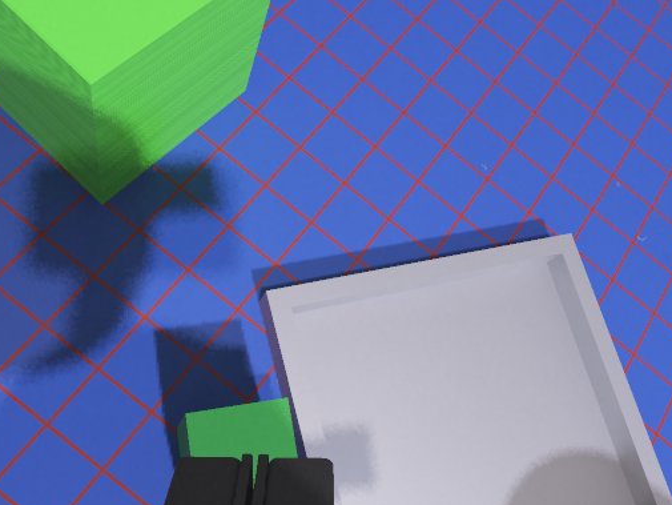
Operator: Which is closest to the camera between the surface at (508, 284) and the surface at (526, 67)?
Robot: The surface at (508, 284)
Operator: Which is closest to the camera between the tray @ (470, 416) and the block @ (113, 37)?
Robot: The block
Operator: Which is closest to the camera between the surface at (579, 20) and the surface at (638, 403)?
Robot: The surface at (638, 403)
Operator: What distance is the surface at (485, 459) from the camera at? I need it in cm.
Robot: Around 24 cm
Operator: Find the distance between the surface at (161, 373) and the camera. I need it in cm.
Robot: Around 22 cm
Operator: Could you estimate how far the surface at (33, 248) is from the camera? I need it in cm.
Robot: Around 23 cm
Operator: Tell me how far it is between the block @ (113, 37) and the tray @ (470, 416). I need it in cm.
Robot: Around 17 cm
